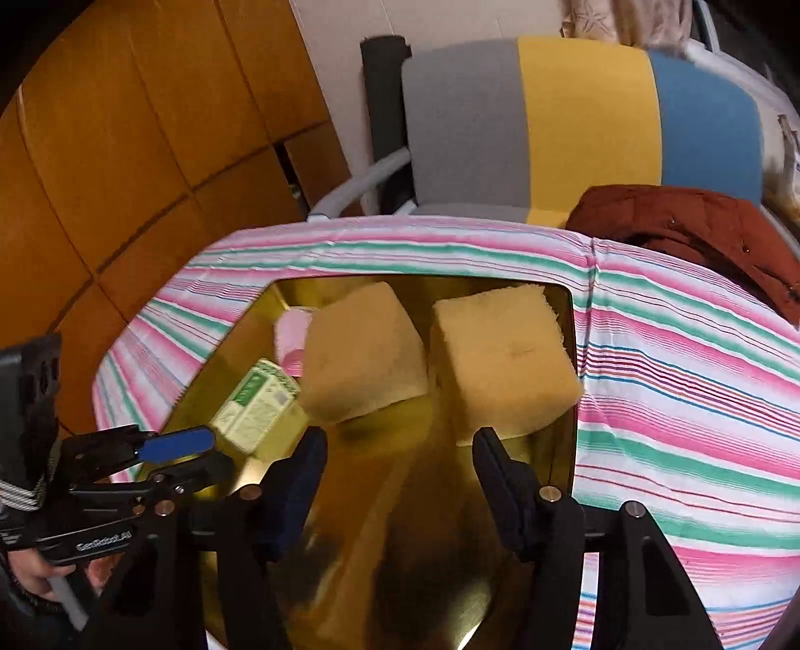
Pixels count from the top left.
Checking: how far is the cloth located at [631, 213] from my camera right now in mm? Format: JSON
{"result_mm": 319}
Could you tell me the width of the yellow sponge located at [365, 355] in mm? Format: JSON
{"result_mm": 76}
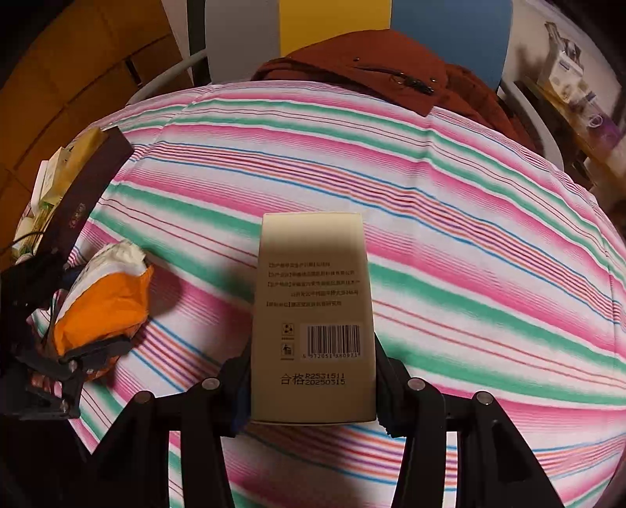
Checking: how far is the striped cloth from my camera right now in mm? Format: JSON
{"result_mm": 147}
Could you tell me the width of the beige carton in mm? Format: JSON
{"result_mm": 50}
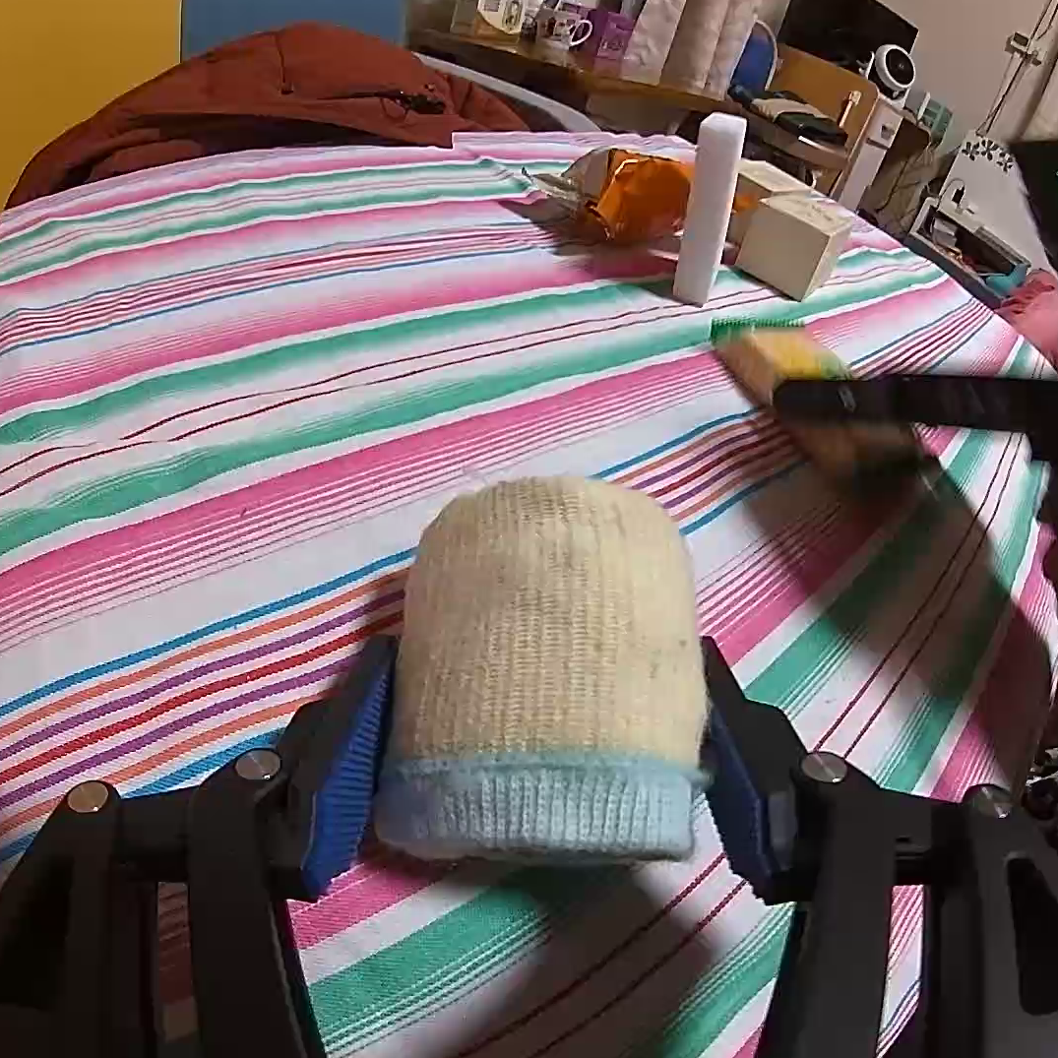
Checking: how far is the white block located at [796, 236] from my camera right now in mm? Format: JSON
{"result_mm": 327}
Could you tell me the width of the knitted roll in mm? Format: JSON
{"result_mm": 53}
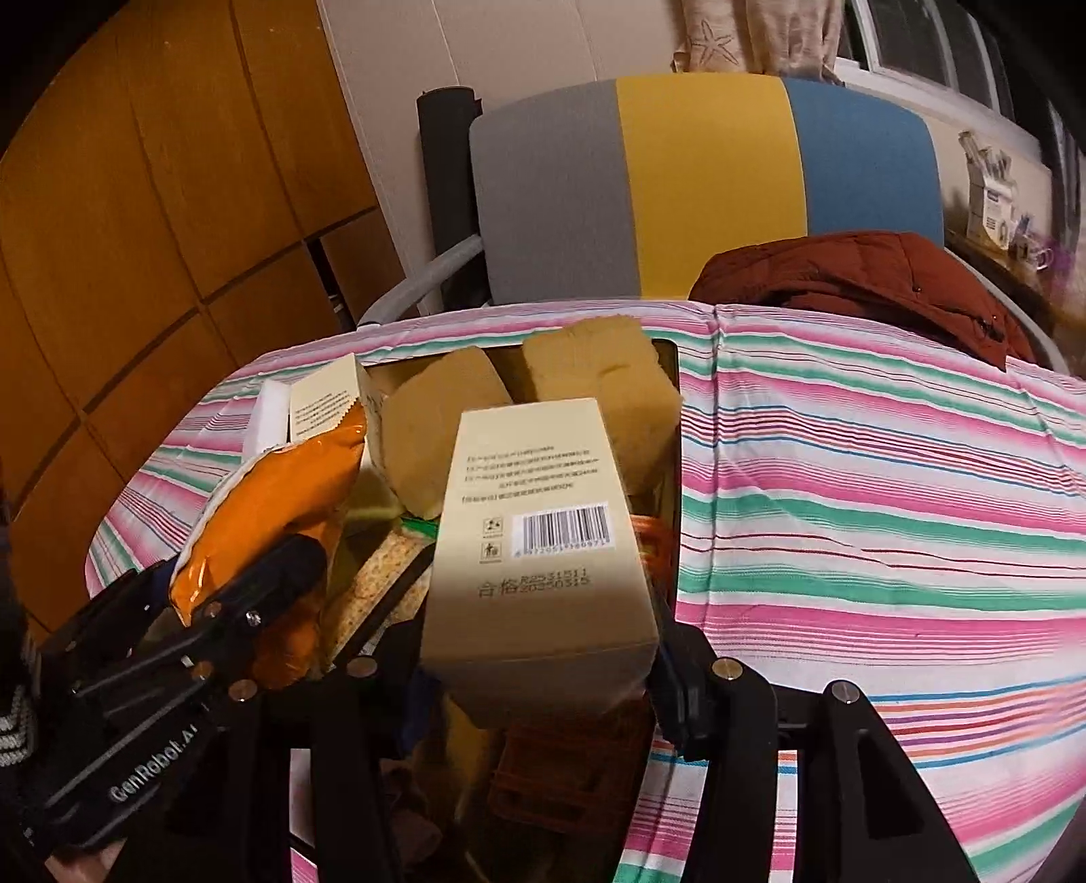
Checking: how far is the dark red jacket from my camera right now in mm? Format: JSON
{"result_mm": 319}
